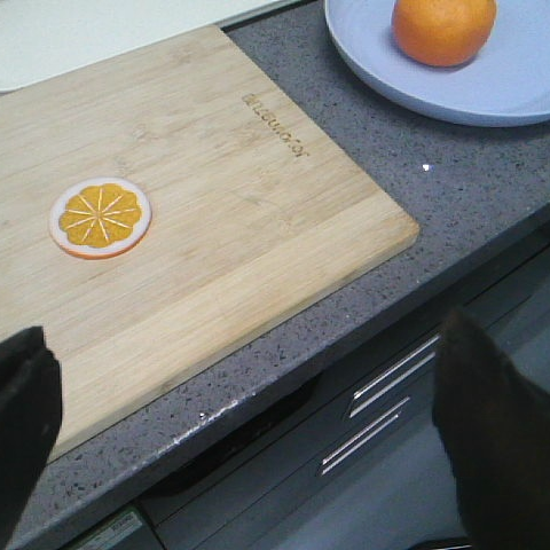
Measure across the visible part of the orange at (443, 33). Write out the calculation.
Real span: about 6.9 cm
Opposite edges: (393, 33), (489, 33)
Span in the image = 489 - 393 = 96 px
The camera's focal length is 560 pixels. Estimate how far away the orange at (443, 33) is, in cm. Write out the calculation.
Distance = focal length * real span / span in the image = 560 * 6.9 / 96 = 40.2 cm
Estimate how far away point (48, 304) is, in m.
0.297
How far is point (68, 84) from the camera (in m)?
0.398
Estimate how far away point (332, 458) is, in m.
0.659
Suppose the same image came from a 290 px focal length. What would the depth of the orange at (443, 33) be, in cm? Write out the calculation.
Distance = focal length * real span / span in the image = 290 * 6.9 / 96 = 20.8 cm
